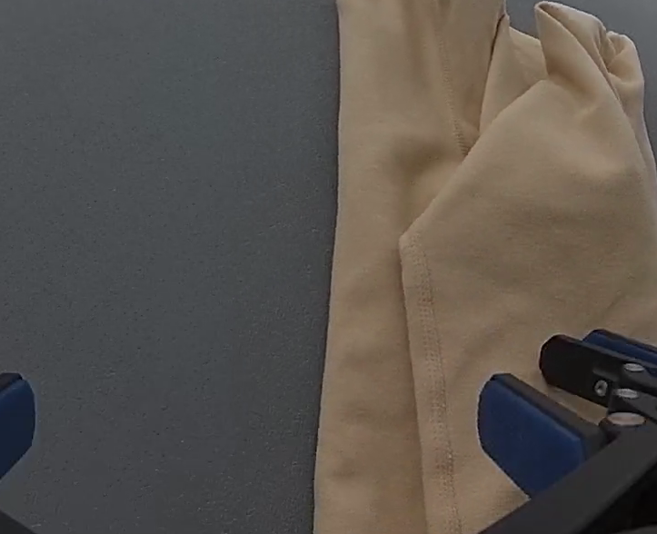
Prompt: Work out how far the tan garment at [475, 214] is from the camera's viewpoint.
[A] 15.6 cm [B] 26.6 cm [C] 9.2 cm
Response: [B]

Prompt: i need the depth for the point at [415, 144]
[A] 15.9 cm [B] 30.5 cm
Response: [B]

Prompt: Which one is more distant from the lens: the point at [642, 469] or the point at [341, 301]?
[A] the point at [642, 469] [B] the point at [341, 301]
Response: [B]

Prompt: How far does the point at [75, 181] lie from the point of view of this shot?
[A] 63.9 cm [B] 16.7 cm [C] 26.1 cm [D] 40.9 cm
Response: [C]

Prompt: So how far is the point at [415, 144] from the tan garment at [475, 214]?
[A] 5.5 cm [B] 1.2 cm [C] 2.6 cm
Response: [A]

